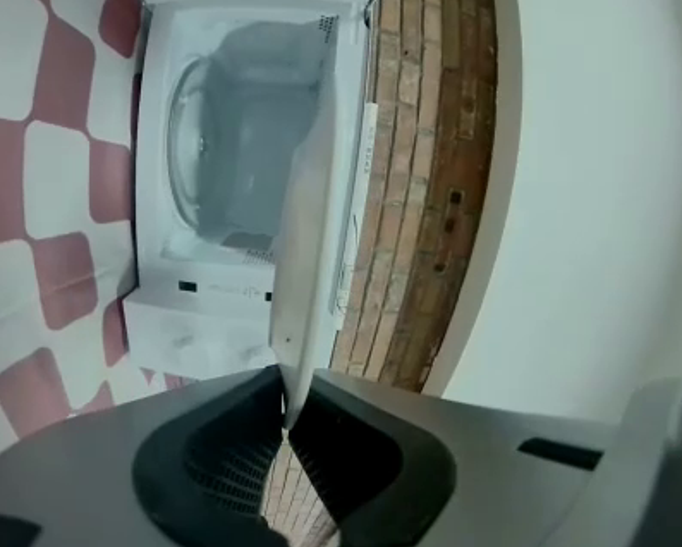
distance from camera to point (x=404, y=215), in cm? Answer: 65.6 centimetres
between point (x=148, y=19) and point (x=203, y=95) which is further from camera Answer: point (x=203, y=95)
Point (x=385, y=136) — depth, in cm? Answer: 57.9 centimetres
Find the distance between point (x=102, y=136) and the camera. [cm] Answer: 15.3 centimetres
